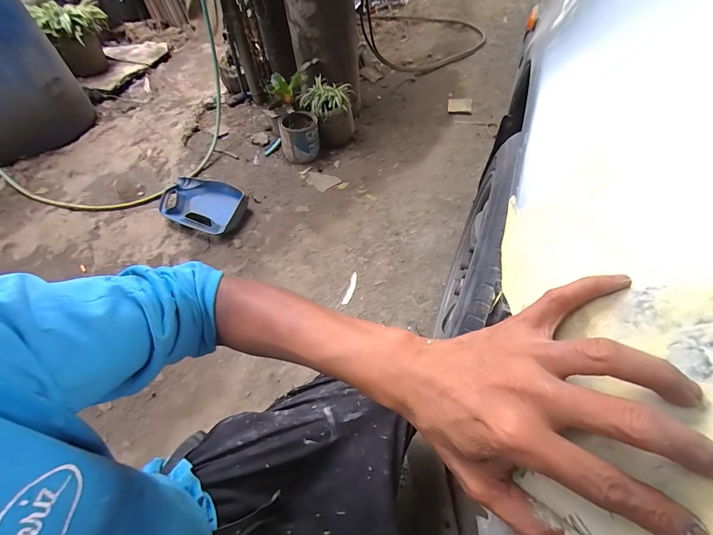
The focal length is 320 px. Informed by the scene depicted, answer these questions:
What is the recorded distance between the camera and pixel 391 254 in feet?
3.50

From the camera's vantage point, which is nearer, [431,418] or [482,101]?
[431,418]

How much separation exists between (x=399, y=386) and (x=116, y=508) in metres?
0.26

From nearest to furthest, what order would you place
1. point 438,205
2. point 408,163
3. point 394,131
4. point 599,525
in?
point 599,525 → point 438,205 → point 408,163 → point 394,131

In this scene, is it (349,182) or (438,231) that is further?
(349,182)

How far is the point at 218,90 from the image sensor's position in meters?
1.77

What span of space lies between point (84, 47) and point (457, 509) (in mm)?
2747

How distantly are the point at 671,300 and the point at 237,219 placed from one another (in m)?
1.18

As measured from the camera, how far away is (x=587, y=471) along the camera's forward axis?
145 millimetres

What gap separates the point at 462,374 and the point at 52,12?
275.0 cm

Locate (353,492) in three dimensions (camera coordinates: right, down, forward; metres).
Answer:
(-0.004, 0.320, 0.459)

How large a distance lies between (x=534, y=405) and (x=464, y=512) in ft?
2.22

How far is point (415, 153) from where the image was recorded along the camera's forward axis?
1.40 metres

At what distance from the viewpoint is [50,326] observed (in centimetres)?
21.2

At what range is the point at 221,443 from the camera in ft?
1.62

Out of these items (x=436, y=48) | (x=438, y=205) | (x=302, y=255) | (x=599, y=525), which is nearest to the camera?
(x=599, y=525)

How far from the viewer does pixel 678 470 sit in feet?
0.51

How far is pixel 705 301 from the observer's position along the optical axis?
0.16 meters

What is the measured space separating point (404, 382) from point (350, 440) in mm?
340

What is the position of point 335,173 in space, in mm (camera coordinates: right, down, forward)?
(-88, -390, 1336)

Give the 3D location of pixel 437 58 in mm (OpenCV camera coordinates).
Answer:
(486, -1253, 1940)

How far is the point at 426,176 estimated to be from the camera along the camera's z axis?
4.263 ft

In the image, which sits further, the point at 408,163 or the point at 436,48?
the point at 436,48
